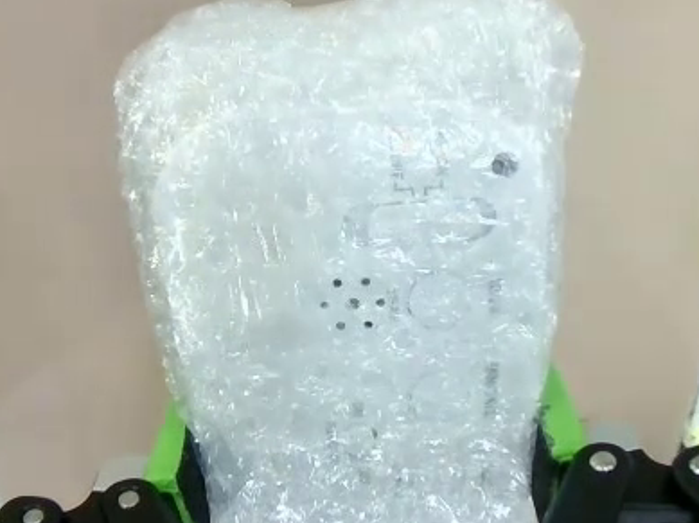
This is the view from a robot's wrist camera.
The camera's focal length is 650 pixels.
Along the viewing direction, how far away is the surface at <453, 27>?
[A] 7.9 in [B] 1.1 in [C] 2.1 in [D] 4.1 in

D

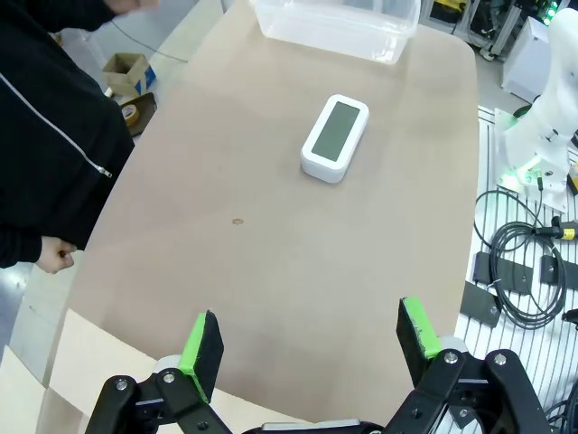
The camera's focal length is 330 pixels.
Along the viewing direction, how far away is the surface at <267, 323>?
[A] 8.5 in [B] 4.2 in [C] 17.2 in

C

